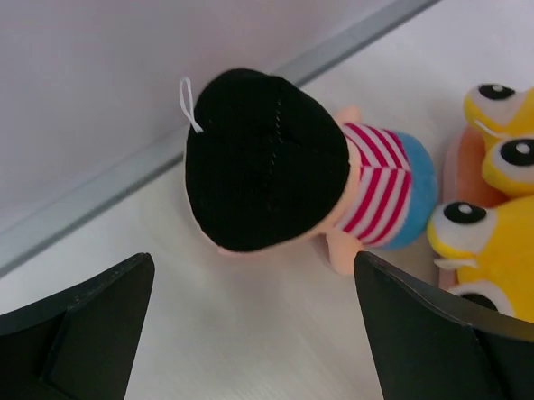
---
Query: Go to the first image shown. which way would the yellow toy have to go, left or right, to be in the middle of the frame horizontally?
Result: left
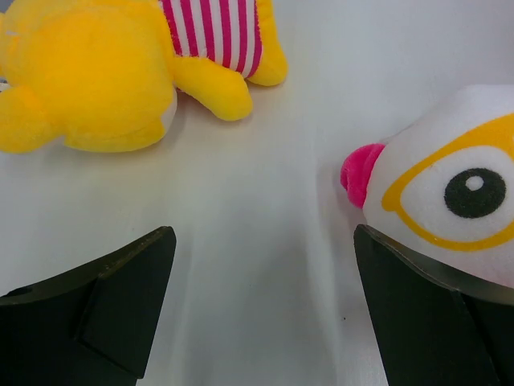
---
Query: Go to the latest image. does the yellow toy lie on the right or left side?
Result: left
